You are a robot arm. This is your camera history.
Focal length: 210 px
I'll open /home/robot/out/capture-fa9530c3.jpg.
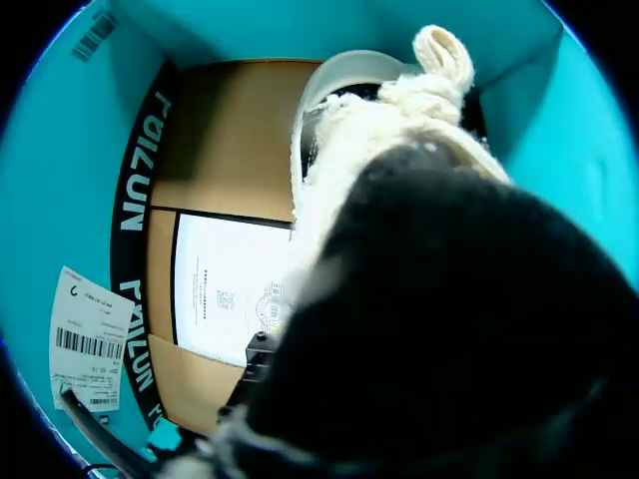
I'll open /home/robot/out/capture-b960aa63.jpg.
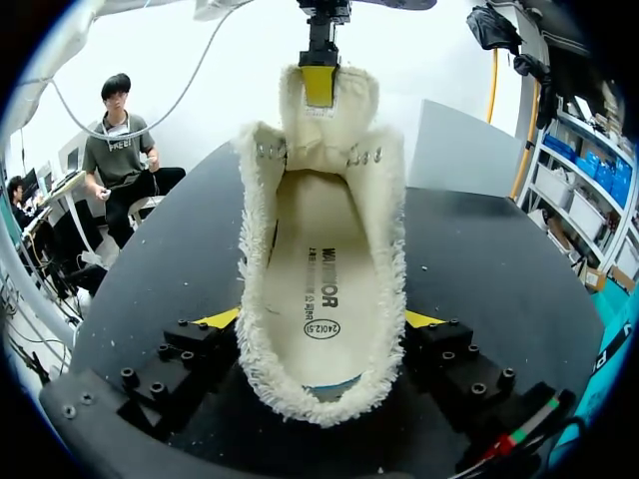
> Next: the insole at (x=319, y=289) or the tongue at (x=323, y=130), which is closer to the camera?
the insole
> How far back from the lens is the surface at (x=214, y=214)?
21.4 cm
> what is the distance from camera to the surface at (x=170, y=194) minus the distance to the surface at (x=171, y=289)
13.1 cm
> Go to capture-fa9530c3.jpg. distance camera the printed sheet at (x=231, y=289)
13.6 cm
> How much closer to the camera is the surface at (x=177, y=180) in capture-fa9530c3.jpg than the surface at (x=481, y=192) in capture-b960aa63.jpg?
18.9 cm
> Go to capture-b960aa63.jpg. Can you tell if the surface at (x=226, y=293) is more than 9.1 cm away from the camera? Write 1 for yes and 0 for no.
1
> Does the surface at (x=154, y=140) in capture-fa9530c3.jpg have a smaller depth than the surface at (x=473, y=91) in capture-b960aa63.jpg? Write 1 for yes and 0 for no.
1
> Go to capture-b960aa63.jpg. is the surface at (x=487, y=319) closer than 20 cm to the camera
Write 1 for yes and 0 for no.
1
